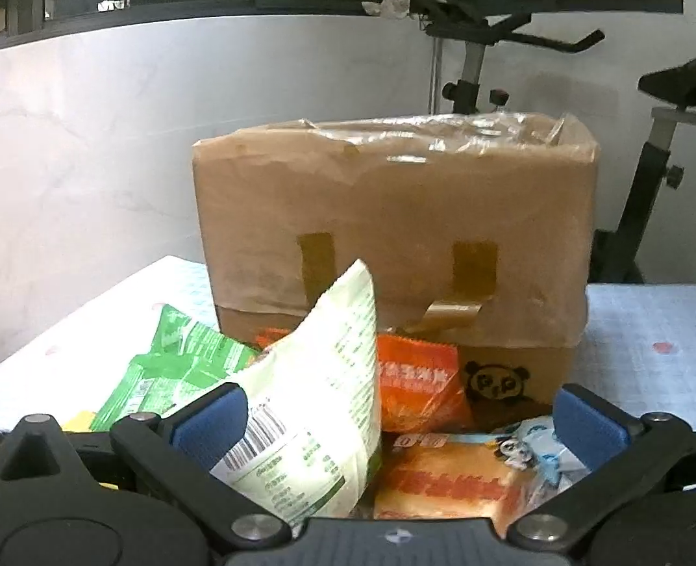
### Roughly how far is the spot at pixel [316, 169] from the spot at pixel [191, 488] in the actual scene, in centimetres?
28.6 cm

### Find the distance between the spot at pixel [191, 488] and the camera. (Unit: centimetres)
6.7 cm

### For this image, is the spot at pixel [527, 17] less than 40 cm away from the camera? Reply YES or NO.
NO

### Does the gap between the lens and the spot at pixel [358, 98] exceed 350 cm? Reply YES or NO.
NO

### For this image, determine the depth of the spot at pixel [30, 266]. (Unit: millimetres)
1100 mm

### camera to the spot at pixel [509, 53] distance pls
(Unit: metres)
1.456 m

